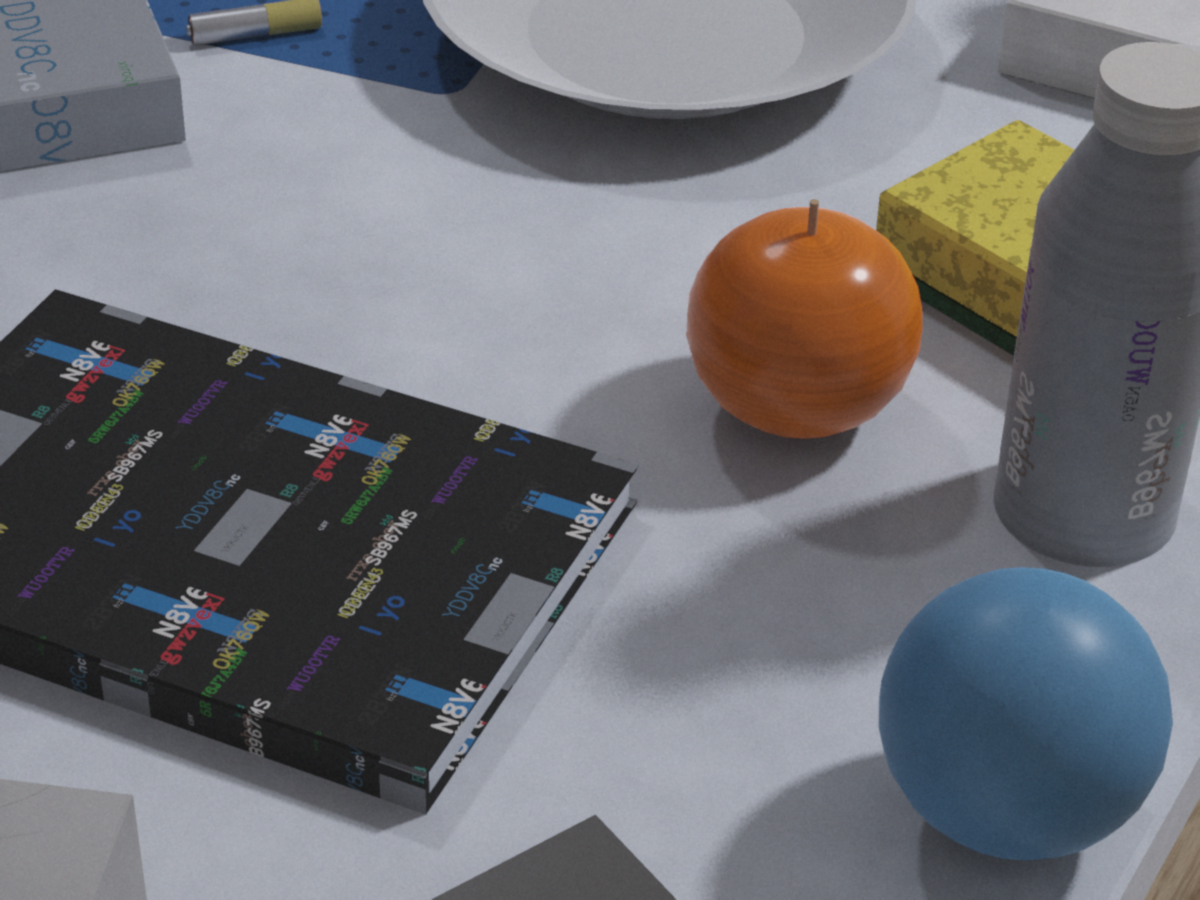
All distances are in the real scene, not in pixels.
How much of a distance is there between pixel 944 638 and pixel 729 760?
76mm

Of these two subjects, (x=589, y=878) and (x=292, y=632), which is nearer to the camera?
(x=589, y=878)

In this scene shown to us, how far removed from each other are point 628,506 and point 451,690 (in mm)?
95

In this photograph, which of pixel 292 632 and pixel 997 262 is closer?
pixel 292 632

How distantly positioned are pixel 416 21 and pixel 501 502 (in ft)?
0.89

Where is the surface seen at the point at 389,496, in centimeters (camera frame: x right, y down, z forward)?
(-5.5, 1.2, 69.2)

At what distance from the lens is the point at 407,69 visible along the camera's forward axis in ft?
2.89

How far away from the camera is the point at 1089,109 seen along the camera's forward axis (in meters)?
0.87

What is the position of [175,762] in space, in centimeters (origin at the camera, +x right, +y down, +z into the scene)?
(-10.2, 7.5, 63.5)

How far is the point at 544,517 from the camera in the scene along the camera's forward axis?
0.69 metres

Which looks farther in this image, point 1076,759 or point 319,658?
point 319,658

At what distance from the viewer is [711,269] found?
2.341 ft

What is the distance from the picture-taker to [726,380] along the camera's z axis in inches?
27.95

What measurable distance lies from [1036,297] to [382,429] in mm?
179

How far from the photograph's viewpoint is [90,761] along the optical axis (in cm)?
63.5

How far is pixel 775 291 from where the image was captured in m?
0.70

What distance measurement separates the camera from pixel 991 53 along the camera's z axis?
2.945ft

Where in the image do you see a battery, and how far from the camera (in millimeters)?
(254, 21), 888 millimeters
